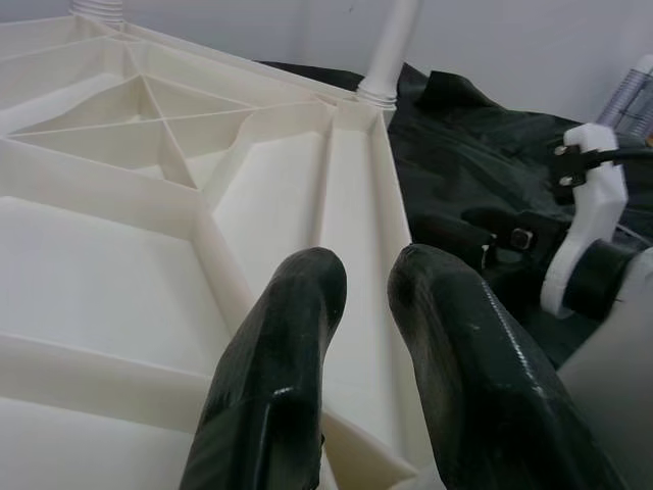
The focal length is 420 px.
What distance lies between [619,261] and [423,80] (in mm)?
504

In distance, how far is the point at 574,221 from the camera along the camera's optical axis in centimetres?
26.5

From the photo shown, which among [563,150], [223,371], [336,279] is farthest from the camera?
[563,150]

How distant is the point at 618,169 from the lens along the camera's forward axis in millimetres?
251

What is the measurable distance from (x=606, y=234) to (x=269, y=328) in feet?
0.903

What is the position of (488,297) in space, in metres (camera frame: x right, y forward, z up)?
(0.027, 0.070, -0.009)

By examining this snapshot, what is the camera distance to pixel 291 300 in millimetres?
71

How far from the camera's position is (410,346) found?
0.276 ft

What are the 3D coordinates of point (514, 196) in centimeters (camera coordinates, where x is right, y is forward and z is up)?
(21.7, 48.5, 5.7)

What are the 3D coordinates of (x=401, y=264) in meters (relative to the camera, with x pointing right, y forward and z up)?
(0.016, 0.093, -0.005)

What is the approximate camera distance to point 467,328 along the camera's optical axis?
0.209 feet

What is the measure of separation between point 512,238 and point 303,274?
0.827 feet

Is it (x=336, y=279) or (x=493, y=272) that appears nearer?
(x=336, y=279)

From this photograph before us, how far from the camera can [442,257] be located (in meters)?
0.086

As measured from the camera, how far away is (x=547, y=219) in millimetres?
285

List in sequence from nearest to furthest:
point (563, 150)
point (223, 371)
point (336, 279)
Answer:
point (223, 371) < point (336, 279) < point (563, 150)

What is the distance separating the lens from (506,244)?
0.971 ft

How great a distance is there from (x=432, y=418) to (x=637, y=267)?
0.249 m

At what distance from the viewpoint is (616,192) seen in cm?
25.1

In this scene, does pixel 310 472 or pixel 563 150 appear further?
pixel 563 150

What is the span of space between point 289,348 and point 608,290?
0.261 meters

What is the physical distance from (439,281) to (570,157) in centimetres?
22.8
